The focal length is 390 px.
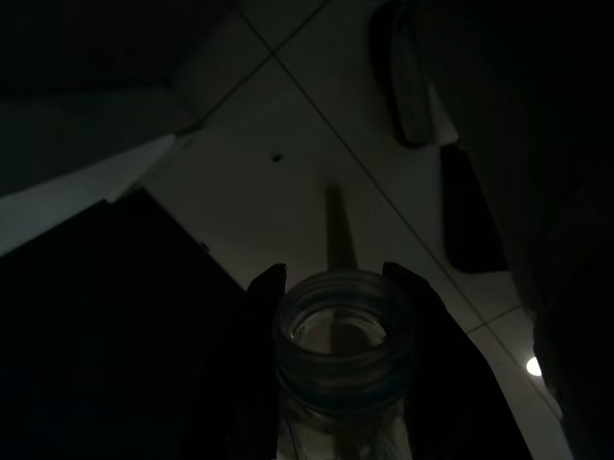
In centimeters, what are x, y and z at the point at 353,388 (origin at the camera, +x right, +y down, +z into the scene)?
(0.8, 3.0, 7.1)

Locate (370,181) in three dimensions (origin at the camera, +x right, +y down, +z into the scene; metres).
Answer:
(0.097, -0.067, 0.608)

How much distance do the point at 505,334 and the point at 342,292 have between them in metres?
0.698

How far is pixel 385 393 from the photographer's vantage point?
0.237 feet

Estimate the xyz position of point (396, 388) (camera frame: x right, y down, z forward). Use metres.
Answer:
(0.016, 0.031, 0.072)

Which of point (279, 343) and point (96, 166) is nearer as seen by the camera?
point (279, 343)

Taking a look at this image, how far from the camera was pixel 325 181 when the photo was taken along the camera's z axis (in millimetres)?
619

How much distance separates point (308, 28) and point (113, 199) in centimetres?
37.4

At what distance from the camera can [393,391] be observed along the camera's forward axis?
7.3cm

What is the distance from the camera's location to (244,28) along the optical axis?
1.780ft

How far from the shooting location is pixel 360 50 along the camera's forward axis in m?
0.536

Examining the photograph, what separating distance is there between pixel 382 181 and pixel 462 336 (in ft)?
1.782

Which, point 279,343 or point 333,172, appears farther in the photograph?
point 333,172

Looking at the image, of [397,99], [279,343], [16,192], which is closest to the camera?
[279,343]

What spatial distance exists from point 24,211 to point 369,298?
1.050ft

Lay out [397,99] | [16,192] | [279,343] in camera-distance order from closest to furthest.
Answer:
[279,343] < [16,192] < [397,99]

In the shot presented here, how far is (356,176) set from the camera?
60.9 cm

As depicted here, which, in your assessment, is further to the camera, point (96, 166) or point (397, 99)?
point (397, 99)

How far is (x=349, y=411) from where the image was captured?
0.238 ft

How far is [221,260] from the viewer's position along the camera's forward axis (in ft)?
2.276

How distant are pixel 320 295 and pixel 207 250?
0.630 metres

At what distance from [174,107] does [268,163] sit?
0.159m

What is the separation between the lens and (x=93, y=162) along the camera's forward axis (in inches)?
13.36
